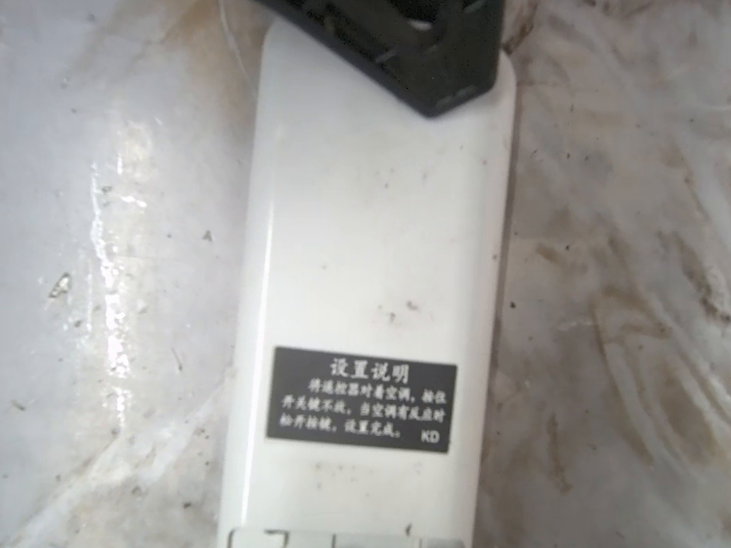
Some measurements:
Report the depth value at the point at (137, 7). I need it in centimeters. 11.2 centimeters
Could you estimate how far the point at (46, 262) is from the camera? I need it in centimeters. 10.5 centimeters
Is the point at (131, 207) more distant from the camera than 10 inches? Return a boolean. False
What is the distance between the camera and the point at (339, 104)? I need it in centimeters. 9.6 centimeters
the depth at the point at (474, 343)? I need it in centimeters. 9.4 centimeters
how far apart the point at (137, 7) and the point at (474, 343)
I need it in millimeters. 102 millimeters
